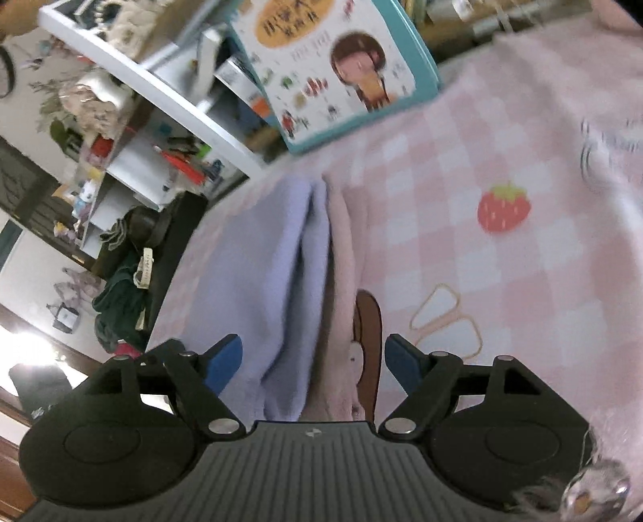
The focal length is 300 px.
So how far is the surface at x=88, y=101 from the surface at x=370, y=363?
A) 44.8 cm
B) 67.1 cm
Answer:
B) 67.1 cm
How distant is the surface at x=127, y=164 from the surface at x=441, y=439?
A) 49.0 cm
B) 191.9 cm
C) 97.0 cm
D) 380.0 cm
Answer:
C) 97.0 cm
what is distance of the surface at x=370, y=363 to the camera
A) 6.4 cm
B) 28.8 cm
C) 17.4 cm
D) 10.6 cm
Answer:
C) 17.4 cm
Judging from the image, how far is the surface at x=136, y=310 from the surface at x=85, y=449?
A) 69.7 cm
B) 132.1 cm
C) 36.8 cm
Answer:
A) 69.7 cm
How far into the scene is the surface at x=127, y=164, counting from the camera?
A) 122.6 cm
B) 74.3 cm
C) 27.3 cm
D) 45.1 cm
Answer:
B) 74.3 cm
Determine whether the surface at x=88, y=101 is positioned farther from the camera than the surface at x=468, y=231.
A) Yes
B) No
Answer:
A) Yes
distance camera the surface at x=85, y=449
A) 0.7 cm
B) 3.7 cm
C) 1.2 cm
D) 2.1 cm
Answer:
B) 3.7 cm
